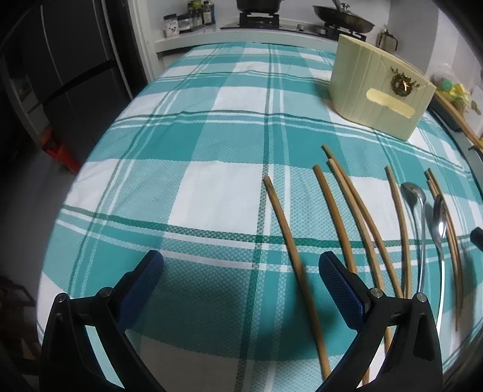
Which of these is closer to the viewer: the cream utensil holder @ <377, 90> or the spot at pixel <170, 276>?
spot at pixel <170, 276>
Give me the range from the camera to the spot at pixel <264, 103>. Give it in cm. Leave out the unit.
24.9
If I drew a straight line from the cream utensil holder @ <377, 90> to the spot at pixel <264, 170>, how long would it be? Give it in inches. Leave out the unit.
8.2
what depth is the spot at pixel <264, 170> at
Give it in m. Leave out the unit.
0.181
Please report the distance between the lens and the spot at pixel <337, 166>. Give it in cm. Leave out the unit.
18.0
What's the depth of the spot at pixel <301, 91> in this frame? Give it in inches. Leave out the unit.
10.8
